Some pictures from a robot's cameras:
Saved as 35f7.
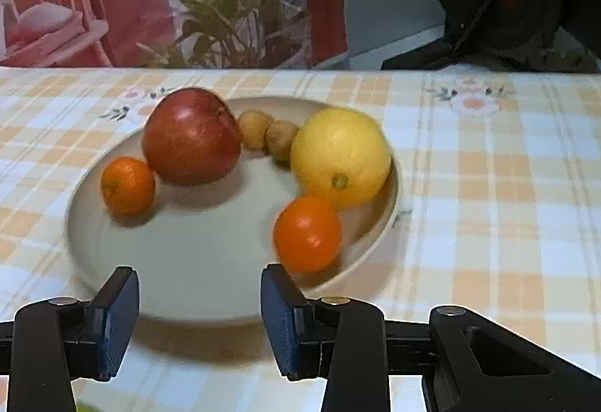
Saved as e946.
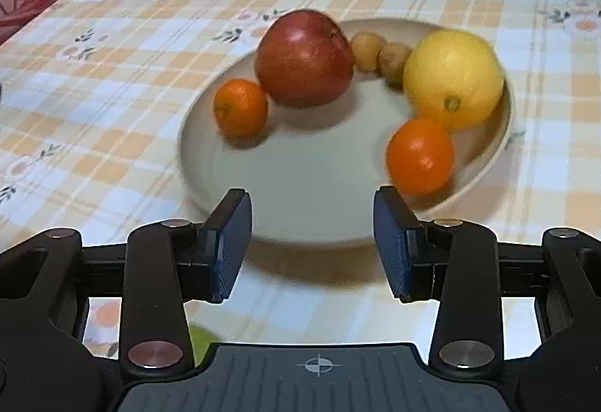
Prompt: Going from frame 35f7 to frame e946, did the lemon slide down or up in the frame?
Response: up

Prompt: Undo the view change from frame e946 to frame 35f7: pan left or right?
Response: left

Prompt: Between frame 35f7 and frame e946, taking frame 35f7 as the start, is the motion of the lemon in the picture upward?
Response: yes

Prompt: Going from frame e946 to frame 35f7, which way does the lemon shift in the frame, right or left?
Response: left

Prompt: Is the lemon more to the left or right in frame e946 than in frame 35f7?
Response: right

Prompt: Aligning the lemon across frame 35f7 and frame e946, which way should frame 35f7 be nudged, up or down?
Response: up

